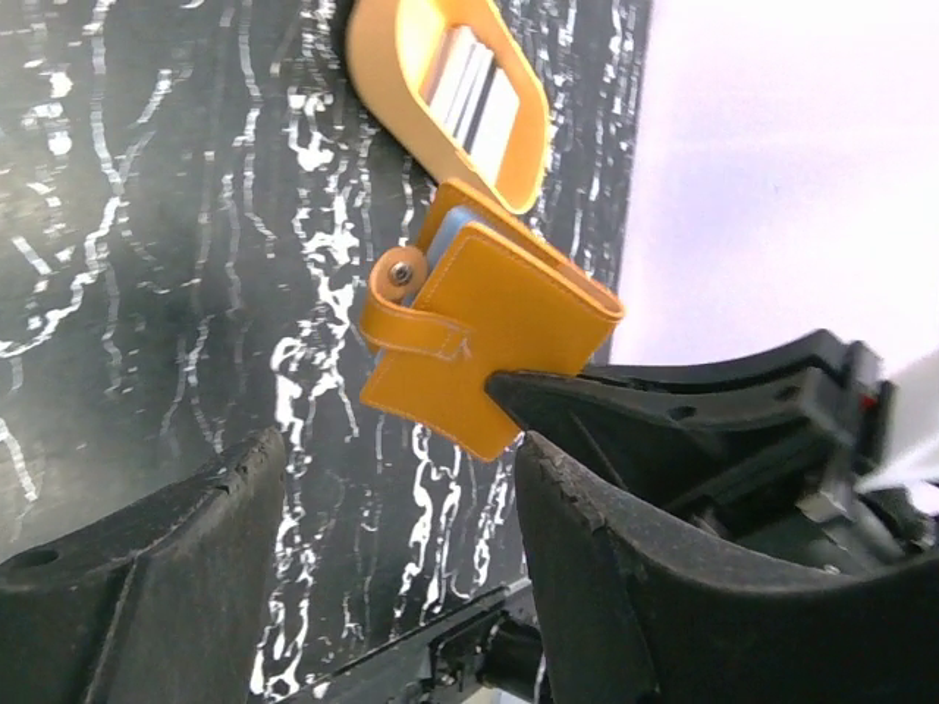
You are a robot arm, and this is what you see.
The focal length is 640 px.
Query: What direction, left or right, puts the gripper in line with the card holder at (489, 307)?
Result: right
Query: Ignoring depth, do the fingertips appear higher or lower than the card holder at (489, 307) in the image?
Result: lower
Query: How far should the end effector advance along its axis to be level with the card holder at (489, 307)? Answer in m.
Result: 0.088 metres
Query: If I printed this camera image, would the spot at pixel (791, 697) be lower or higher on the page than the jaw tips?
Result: lower
